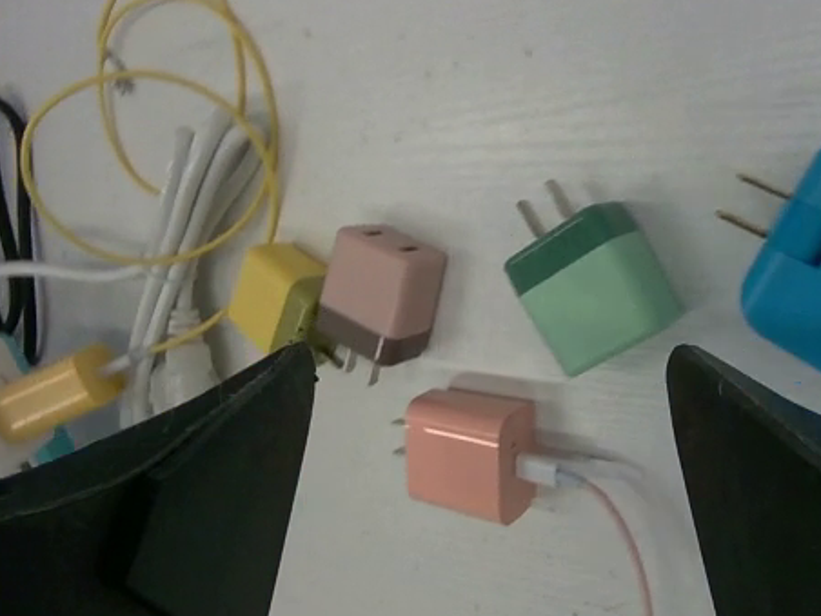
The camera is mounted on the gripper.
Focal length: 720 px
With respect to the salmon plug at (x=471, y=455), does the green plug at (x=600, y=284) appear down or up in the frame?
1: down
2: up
2: up
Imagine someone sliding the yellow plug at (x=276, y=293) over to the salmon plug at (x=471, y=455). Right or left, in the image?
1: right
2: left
1: right
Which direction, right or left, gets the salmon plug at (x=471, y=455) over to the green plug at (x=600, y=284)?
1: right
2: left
1: right
